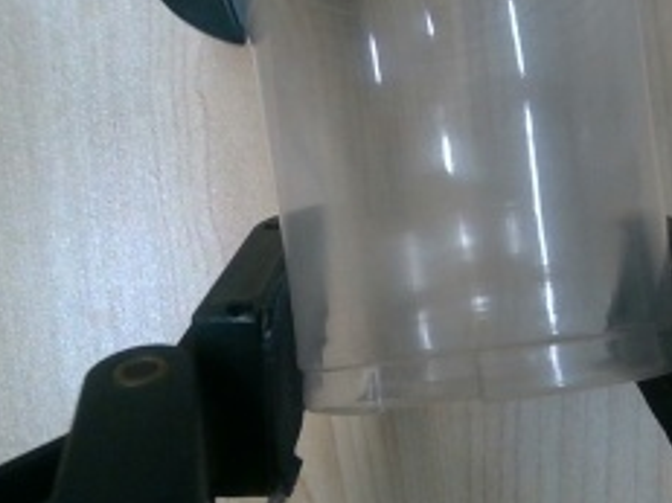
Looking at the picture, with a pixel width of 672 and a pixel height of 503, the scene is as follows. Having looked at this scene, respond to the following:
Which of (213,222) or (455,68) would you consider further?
(213,222)

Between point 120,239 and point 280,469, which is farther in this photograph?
point 120,239

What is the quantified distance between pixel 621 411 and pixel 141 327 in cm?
12.8

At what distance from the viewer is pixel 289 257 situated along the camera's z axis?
8.4 cm

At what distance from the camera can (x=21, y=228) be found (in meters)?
0.16

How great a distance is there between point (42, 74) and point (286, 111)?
0.319 feet

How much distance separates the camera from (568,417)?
167 mm

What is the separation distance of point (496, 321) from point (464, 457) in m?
0.11

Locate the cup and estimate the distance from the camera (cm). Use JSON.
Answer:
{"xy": [469, 155], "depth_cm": 7.5}

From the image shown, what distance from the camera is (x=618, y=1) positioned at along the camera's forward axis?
7.8 centimetres

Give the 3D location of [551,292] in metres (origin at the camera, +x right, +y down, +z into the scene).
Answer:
(0.026, 0.005, 0.073)

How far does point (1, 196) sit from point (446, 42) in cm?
12.3

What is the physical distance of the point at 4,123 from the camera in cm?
15.5

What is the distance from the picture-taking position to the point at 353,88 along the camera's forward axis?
78mm

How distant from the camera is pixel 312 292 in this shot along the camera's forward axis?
0.266 ft

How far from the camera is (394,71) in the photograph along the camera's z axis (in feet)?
0.25

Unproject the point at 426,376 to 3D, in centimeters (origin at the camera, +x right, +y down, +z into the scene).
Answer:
(1.1, 1.5, 7.5)
